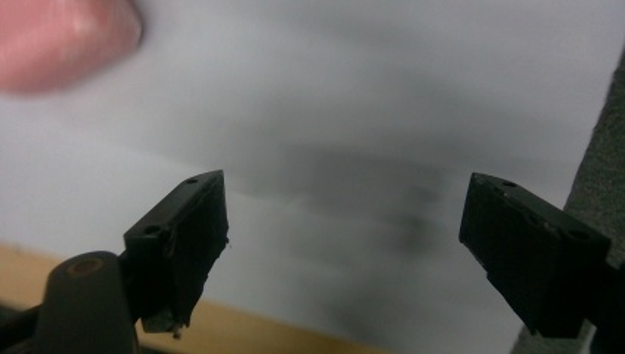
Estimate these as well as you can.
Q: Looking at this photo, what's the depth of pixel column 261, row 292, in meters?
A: It's about 0.139 meters away.
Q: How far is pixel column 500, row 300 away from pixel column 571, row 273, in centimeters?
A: It's about 7.7 centimeters.
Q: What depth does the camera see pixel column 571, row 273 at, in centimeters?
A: I'd estimate 6.5 centimeters.
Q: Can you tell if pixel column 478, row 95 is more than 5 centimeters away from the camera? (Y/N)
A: Y
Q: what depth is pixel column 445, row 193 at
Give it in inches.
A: Looks like 5.0 inches.
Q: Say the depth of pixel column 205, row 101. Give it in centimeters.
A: Around 12.9 centimeters.
